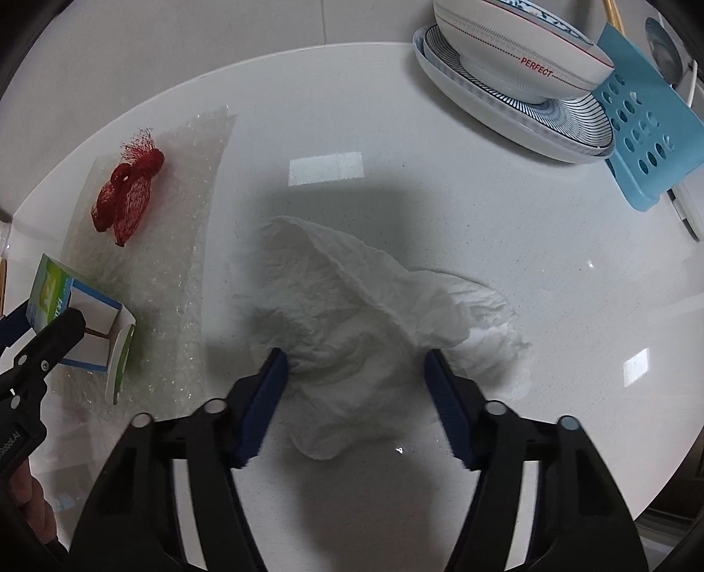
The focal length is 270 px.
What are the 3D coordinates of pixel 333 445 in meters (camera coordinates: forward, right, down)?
(0.115, -0.012, 0.076)

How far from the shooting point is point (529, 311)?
0.13m

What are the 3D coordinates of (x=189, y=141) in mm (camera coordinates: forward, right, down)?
(160, -132, -114)

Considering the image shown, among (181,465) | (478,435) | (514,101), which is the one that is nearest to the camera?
(478,435)

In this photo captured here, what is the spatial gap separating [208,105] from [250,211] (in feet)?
0.44

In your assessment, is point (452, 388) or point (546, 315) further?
point (546, 315)

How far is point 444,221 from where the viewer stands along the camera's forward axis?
0.14 metres

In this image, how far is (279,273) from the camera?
135mm

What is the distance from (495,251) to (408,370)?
82 millimetres

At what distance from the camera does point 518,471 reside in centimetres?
4.6

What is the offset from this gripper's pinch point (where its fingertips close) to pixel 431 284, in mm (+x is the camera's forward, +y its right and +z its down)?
(2, 35, -38)

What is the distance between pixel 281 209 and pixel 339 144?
0.06 meters

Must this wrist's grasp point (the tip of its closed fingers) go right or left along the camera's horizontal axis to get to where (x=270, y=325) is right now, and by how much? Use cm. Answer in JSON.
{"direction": "left", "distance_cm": 4.4}

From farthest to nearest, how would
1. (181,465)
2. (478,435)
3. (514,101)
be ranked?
(514,101)
(181,465)
(478,435)

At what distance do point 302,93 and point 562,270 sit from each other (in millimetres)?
225

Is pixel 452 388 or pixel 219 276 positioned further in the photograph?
pixel 219 276

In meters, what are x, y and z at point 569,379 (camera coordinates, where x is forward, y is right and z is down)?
(0.121, 0.128, 0.056)

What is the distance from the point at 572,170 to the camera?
15.6cm

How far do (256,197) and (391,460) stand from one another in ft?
0.53

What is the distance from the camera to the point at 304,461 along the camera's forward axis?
114 mm

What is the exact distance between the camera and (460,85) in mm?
123

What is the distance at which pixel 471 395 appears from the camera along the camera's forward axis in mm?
80

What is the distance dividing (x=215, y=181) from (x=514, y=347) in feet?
0.67

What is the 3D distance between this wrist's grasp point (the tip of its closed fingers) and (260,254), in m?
0.08

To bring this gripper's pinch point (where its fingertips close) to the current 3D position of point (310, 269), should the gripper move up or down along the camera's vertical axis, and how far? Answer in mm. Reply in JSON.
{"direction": "up", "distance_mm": 45}

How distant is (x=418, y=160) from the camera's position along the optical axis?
15.2cm
